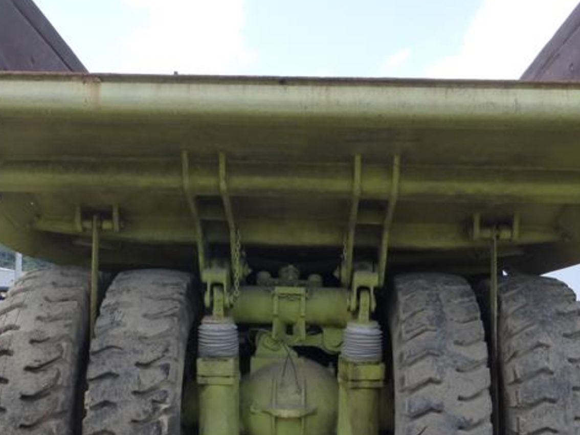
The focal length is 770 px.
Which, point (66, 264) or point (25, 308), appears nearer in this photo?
point (25, 308)

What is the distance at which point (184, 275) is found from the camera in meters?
3.84

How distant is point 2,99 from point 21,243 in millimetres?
1609

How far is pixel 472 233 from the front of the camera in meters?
3.77

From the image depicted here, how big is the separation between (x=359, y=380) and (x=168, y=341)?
37.6 inches

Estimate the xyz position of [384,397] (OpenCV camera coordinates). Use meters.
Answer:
(0.50, 0.95, 4.00)

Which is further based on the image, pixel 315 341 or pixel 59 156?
pixel 315 341

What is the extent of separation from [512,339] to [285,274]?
128cm

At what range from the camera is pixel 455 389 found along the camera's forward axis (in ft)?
10.8

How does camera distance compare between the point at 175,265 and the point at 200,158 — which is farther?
the point at 175,265

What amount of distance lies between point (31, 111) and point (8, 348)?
121cm

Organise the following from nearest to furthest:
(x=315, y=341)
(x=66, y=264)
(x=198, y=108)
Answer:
(x=198, y=108) → (x=315, y=341) → (x=66, y=264)

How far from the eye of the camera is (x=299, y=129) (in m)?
2.96

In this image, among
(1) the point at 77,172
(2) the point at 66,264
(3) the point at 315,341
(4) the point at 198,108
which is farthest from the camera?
(2) the point at 66,264

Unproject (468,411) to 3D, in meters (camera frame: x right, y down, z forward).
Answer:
(0.77, 0.83, 3.26)

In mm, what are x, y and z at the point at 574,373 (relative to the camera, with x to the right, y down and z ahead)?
(1264, 694, 3394)

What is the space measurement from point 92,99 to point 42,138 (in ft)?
1.44

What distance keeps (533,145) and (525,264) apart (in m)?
1.76

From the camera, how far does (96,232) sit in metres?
3.73

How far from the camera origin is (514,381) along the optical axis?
3.43m

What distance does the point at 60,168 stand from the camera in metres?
3.41

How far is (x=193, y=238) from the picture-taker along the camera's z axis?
3.88 metres

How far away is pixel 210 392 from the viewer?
3.75 metres
